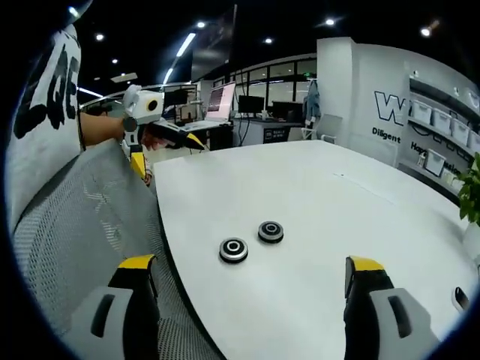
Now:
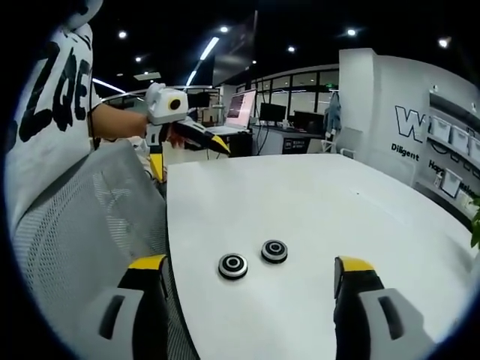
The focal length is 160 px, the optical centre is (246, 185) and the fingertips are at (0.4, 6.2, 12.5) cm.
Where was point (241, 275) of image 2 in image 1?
[242, 258]
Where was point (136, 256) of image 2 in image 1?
[127, 255]
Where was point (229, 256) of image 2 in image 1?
[229, 240]
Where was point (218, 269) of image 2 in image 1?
[219, 254]
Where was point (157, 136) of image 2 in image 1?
[136, 136]
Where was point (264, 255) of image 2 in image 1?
[261, 236]
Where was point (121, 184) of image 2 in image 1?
[113, 181]
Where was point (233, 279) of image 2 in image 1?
[235, 262]
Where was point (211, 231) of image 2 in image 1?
[206, 219]
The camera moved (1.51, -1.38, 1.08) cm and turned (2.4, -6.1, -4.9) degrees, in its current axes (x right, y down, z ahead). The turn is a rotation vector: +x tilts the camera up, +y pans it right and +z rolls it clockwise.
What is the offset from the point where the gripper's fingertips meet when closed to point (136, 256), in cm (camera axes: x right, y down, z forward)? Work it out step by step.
In image 1: (127, 255)
Lens distortion: too large to triangulate
Estimated depth: about 18.0 cm
Right of the camera: about -16.3 cm
Down from the camera: about 10.5 cm
From the fingertips = (right, down, depth) - fingertips = (-16.3, 10.5, 18.0) - (0.4, 6.2, 12.5) = (-16.7, 4.3, 5.5) cm
If I closed now, would that point be between the fingertips? no
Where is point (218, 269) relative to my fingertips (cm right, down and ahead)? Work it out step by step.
In image 1: (219, 254)
Lens distortion: noticeable, but triangulation still works here
With the camera's turn undone = (219, 254) rotated by (-2.4, 6.1, 4.9) degrees = (230, 259)
Parallax in x = 230 - 218 = 12 px
Pixels from centre = 230 - 246 = -16 px
Depth = (focal length * move right - pixels from centre * move ahead) / parallax = (160 * 1.51 - (-16) * 1.08) / 12 = (241.6 - (-17.28)) / 12 = 258.88 / 12 = 21.6 cm
Right of the camera: about -4.2 cm
Down from the camera: about 12.8 cm
From the fingertips = (right, down, depth) - fingertips = (-4.2, 12.8, 21.6) - (0.4, 6.2, 12.5) = (-4.6, 6.6, 9.1) cm
If I closed now, would that point be between the fingertips? no
